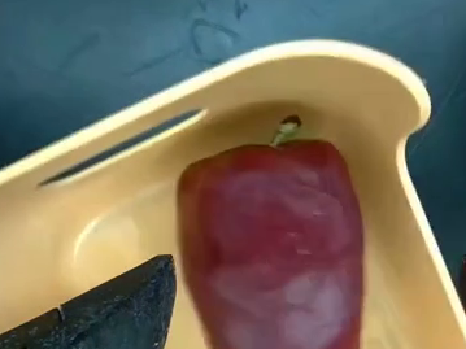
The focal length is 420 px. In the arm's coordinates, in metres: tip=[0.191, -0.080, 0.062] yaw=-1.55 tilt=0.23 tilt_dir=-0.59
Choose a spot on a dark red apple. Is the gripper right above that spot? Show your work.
Dark red apple: pixel (274, 262)
Spot straight below the gripper: (309, 259)
Error right in the image ≈ -0.010 m
Error up in the image ≈ -0.001 m
Image right, in the arm's axes = (cos(yaw), sin(yaw)) = (cos(-1.55), sin(-1.55)) = (0.021, -1.000)
Image up, in the arm's axes = (-sin(yaw), cos(yaw)) = (1.000, 0.021)
Move = error right × image right + error up × image up = -0.010 × (0.021, -1.000) + (-0.001) × (1.000, 0.021) = (-0.001, 0.010) m
New position = tip + move = (0.191, -0.080) + (-0.001, 0.010) = (0.190, -0.070) m
Length of the move = √((-0.001)² + 0.010²) = 0.010 m
Lined up (within 0.02 m)? 0.010 < 0.02, so yes
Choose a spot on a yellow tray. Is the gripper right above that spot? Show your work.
Yellow tray: pixel (406, 225)
Spot straight below the gripper: (309, 259)
Error right in the image ≈ 0.034 m
Error up in the image ≈ 0.007 m
Image right, in the arm's axes = (cos(yaw), sin(yaw)) = (cos(-1.55), sin(-1.55)) = (0.021, -1.000)
Image up, in the arm's axes = (-sin(yaw), cos(yaw)) = (1.000, 0.021)
Move = error right × image right + error up × image up = 0.034 × (0.021, -1.000) + 0.007 × (1.000, 0.021) = (0.008, -0.034) m
New position = tip + move = (0.191, -0.080) + (0.008, -0.034) = (0.199, -0.114) m
Length of the move = √(0.008² + (-0.034)²) = 0.035 m
Lined up (within 0.02 m)? 0.035 ≥ 0.02, so no
